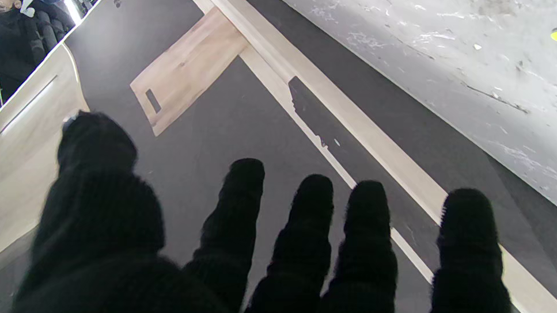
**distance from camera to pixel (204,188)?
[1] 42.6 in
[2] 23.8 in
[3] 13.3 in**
[2] 23.8 in

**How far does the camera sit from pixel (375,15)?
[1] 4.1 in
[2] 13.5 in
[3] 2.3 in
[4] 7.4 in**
[2] 13.5 in

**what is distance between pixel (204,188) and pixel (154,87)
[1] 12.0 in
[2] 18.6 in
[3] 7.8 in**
[1] 12.0 in

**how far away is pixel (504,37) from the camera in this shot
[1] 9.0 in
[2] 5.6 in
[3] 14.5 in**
[1] 9.0 in

